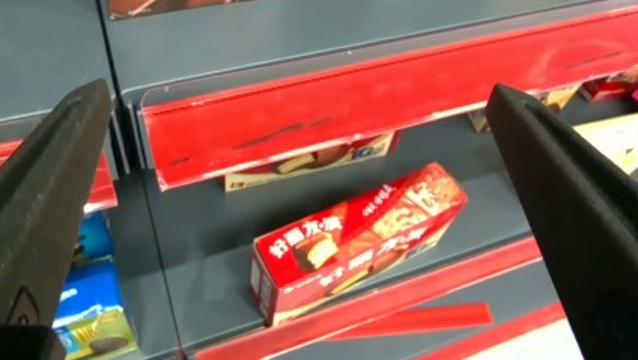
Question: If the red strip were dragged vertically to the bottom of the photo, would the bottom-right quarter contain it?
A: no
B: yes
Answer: B

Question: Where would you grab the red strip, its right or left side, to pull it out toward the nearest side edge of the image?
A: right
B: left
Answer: A

